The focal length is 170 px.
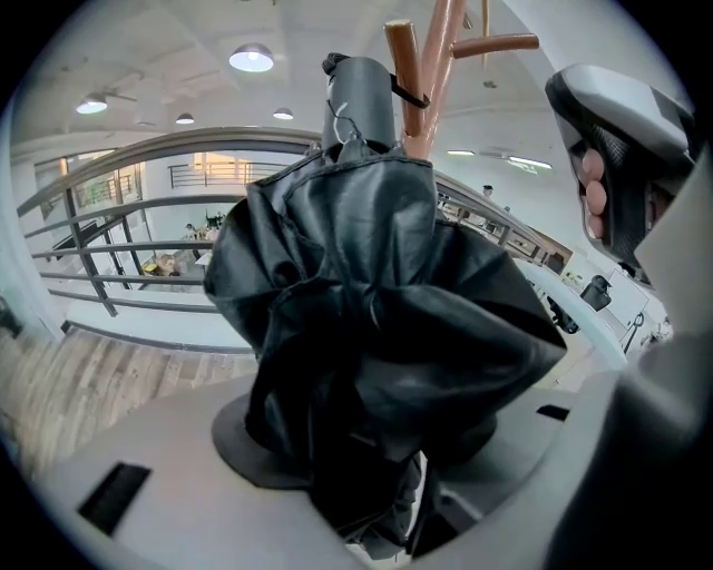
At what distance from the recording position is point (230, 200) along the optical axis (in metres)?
0.472

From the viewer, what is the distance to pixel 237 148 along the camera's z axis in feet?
1.245

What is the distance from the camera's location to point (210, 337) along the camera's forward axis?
2.510 ft

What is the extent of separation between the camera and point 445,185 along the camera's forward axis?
1.992 feet
